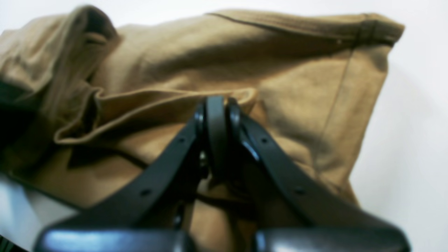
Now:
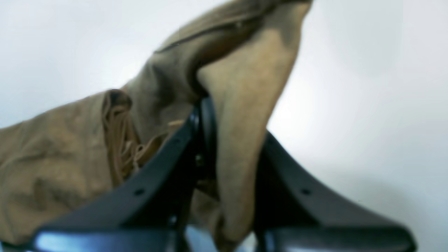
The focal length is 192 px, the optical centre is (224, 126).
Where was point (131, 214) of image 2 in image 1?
on the gripper
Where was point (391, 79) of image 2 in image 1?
out of view
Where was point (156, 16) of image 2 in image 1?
out of view
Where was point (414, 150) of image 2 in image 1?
out of view
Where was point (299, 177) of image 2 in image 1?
on the gripper
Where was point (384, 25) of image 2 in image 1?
out of view
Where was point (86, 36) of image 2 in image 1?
out of view
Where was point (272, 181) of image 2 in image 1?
on the gripper
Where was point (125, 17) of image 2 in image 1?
out of view
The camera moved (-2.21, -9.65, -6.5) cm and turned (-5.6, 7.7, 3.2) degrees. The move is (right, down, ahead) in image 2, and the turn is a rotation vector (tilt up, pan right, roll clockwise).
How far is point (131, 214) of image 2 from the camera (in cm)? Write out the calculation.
Same point in image 1: it moves with the camera, so can't triangulate
Estimated depth ≈ 4.7 cm
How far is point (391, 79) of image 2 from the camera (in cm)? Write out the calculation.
Same point in image 1: out of view, so can't triangulate
Estimated depth ≈ 22.3 cm
